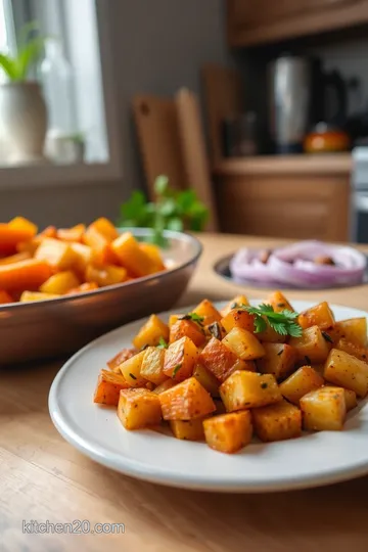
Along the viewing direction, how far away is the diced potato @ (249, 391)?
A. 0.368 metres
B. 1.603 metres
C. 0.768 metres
A
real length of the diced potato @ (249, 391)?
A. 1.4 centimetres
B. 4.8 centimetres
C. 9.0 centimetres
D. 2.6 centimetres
D
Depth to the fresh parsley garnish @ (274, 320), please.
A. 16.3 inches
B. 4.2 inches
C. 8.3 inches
A
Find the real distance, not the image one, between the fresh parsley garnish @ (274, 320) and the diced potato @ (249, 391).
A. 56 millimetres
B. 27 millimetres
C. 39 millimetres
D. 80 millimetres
A
